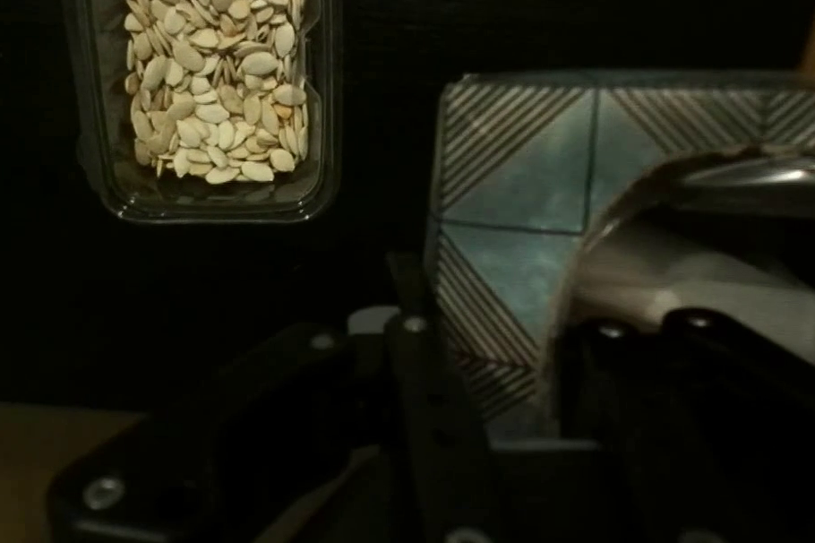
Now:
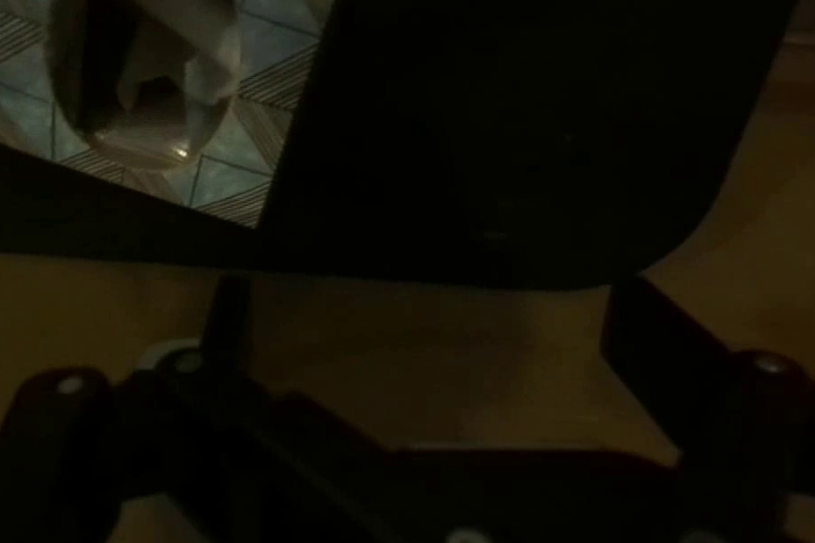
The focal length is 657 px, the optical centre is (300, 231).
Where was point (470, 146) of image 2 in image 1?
hidden
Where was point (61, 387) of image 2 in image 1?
on the gripper
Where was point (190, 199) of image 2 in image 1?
hidden
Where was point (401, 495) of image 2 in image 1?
on the gripper
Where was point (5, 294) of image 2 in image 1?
[89, 449]
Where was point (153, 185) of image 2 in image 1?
hidden
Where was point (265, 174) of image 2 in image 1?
hidden
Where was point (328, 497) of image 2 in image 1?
on the gripper
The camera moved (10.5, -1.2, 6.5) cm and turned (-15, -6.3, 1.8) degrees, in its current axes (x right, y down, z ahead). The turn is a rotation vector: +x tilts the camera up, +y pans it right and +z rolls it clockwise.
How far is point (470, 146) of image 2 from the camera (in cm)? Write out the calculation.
In image 1: hidden, so can't triangulate
Estimated depth ≈ 37.9 cm
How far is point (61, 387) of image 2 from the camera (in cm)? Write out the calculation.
In image 1: it moves with the camera, so can't triangulate
Estimated depth ≈ 10.5 cm
